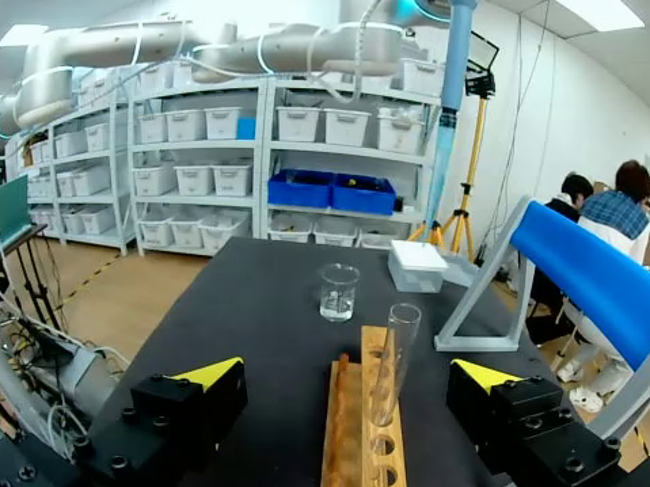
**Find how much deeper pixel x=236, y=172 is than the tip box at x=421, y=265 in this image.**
1.39 meters.

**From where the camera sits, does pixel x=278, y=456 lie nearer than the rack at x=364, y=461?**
no

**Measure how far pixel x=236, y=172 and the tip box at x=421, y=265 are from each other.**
1.71 meters or so.

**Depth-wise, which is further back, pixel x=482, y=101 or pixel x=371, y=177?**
Pixel x=371, y=177 is more distant.

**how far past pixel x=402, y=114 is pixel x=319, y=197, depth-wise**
About 0.26 meters further away.

